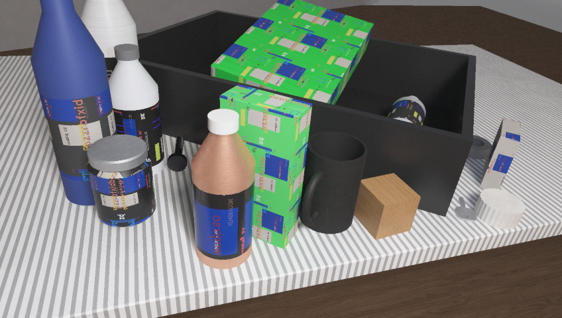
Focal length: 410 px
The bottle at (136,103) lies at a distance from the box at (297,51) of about 12.2 inches.
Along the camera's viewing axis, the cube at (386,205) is 19.2 inches out.
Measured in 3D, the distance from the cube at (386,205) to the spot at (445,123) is 16.0 inches.
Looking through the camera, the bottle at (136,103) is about 21.0 inches away.
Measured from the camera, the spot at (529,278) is 56.9 inches away.
